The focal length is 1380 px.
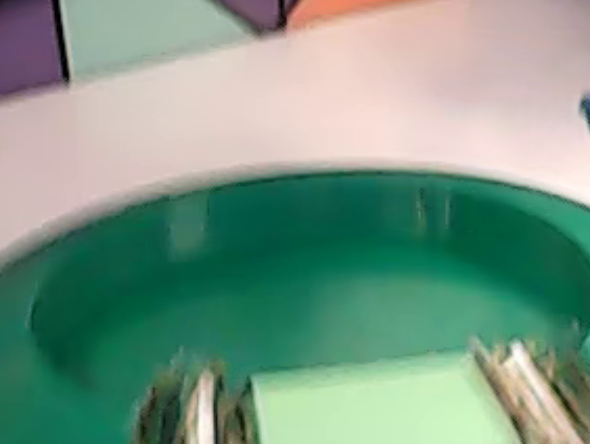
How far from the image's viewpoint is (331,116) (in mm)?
301

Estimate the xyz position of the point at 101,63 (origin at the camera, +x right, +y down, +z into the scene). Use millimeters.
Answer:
(-46, -38, 332)

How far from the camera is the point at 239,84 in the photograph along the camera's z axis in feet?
1.058

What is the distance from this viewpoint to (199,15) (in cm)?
33.8

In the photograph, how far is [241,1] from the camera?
1.119ft

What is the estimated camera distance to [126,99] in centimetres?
32.1

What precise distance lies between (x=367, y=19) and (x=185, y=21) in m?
0.050

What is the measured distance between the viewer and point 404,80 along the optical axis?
0.319 m

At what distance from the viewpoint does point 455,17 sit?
355 millimetres

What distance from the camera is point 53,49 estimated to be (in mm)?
325

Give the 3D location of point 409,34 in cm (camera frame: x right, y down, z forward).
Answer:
(2.9, -4.7, 34.6)

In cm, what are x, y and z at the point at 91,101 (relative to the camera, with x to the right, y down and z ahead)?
(-4.7, -2.8, 32.2)

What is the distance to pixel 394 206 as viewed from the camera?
0.763 ft
